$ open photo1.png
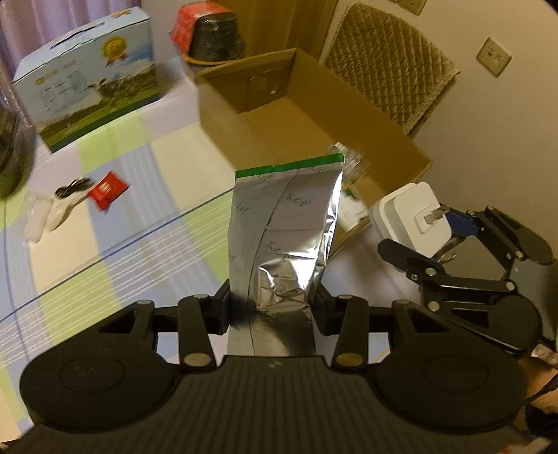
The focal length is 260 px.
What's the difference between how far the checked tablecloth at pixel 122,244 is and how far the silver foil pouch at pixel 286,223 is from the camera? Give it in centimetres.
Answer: 21.4 centimetres
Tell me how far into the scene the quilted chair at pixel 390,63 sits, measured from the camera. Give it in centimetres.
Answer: 64.0 centimetres
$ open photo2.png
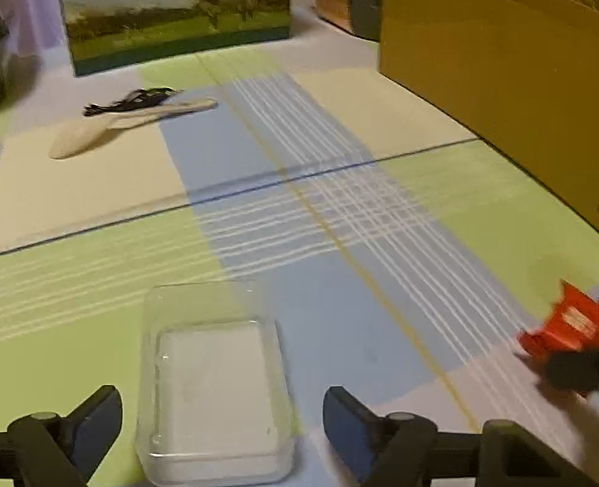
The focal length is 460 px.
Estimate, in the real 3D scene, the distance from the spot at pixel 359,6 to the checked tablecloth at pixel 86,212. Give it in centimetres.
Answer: 44.7 centimetres
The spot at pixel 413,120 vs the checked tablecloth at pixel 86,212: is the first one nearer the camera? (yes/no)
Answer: No
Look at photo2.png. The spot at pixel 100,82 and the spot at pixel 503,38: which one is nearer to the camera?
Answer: The spot at pixel 503,38
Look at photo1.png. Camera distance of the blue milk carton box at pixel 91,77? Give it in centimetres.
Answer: 32.8 centimetres
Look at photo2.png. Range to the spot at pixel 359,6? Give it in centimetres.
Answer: 53.9 centimetres
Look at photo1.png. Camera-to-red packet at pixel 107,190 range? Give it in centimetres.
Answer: 35.8 centimetres
